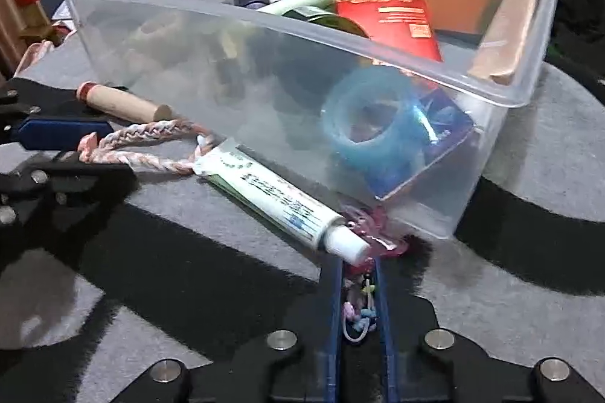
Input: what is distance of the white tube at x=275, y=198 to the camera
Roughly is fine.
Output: I'd say 13 centimetres.
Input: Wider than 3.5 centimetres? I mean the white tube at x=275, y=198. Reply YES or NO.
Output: NO.
